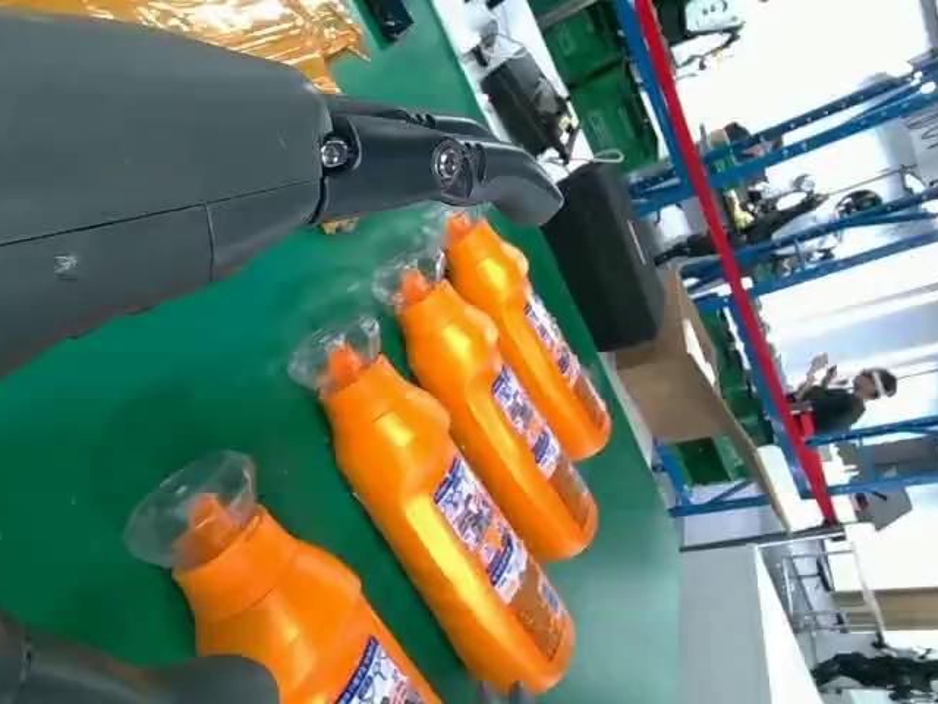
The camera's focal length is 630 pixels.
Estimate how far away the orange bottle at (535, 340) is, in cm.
59.6
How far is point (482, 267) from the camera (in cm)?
54.1
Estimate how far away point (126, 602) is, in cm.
27.8
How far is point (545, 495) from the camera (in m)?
0.486
